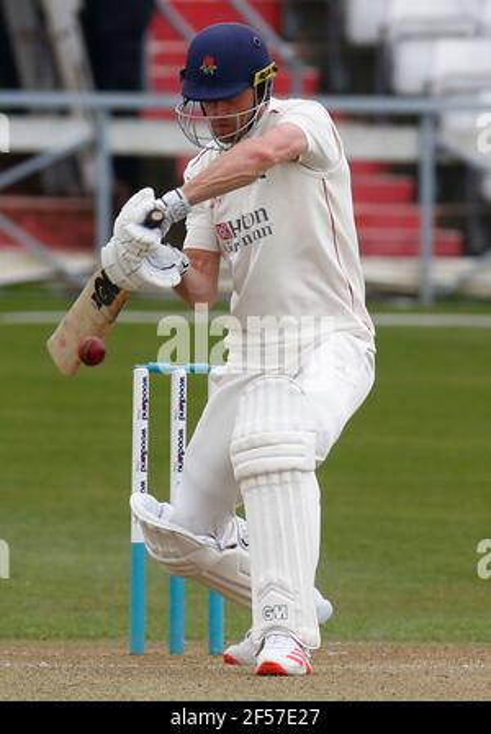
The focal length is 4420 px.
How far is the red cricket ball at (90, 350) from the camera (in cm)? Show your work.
Opposite edges: (92, 337), (92, 367)
Physical span ≈ 8.6 cm
Span in the image = 367 - 337 = 30 px
Depth = focal length × physical span / span in the image = 4420 × 8.6 / 30 = 1267.1 cm
